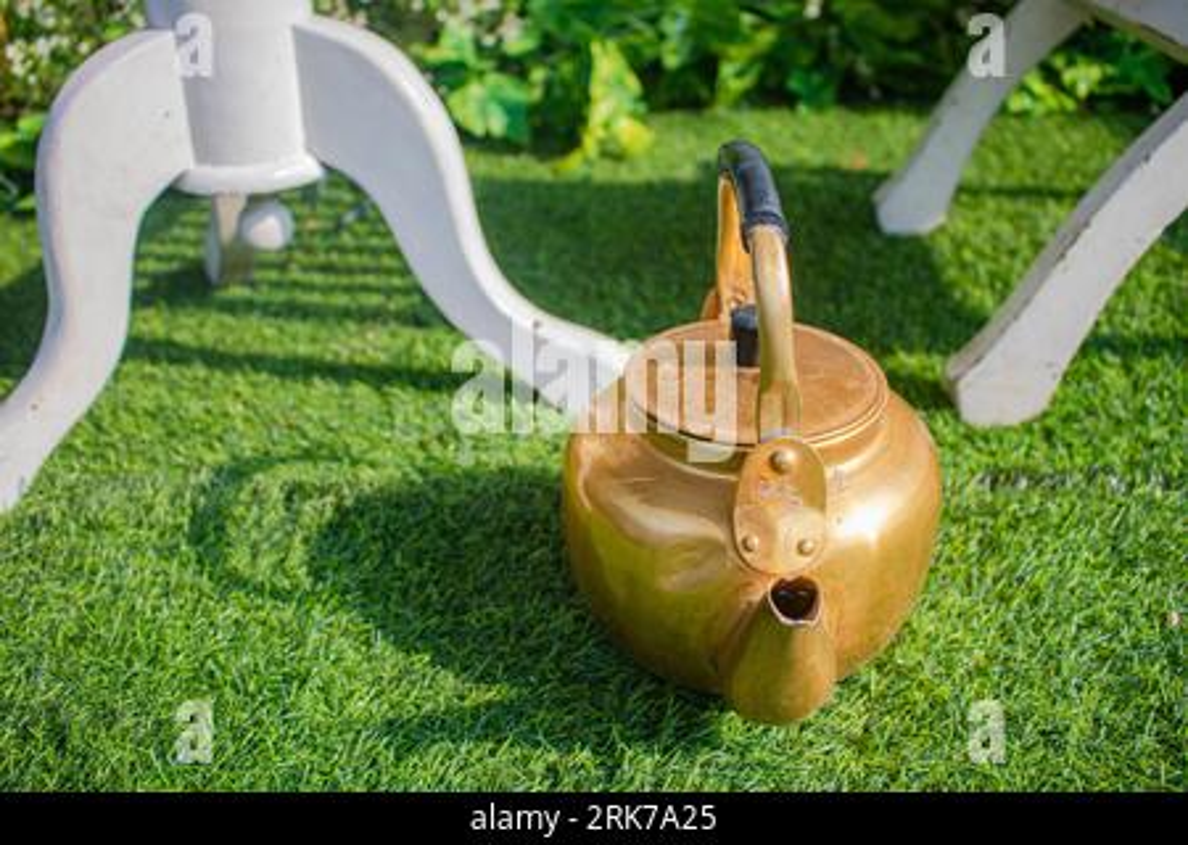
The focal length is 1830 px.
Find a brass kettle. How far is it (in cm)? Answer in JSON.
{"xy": [751, 487], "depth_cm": 89.6}
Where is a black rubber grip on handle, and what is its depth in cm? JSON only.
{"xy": [751, 188], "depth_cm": 91.6}
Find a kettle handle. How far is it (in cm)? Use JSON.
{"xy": [759, 278], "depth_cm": 86.9}
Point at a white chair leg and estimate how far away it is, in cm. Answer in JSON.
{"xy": [431, 202], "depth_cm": 116.4}
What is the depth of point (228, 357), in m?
1.37
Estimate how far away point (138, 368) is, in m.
1.35
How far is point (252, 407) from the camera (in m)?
1.30
